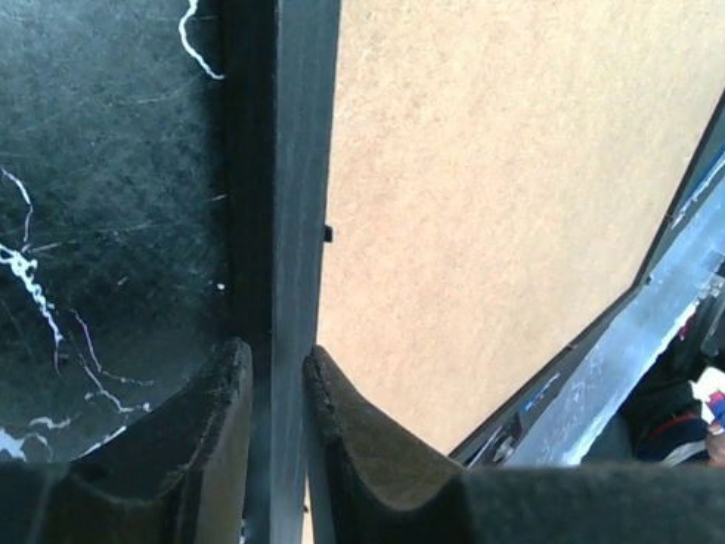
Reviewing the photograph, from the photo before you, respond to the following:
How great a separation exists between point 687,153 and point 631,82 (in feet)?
0.548

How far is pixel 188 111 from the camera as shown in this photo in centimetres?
11.4

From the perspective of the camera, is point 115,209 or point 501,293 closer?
point 115,209

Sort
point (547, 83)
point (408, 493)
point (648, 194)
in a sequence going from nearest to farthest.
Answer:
point (408, 493) < point (547, 83) < point (648, 194)

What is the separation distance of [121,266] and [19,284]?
0.020 metres

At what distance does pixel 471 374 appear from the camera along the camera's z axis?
0.308m

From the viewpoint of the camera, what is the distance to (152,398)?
0.482ft

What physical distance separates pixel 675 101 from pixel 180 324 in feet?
0.950

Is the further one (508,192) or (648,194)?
(648,194)

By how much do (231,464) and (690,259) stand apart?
66.7 centimetres

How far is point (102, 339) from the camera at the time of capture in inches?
4.94

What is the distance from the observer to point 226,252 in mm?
141

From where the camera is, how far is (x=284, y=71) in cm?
11.1

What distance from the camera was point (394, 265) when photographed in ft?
0.638

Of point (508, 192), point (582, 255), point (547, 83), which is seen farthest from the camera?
point (582, 255)

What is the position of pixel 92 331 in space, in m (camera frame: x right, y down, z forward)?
(-0.054, 0.012, 0.122)

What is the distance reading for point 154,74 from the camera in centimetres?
10.5

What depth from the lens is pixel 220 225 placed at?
0.136 meters

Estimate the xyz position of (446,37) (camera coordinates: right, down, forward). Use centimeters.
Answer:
(2.0, -5.6, 15.7)

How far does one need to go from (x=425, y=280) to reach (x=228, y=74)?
0.117m

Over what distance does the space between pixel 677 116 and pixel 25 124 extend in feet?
1.114

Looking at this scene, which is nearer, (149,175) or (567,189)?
(149,175)

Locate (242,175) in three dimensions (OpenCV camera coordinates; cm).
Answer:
(-2.4, -1.9, 12.7)
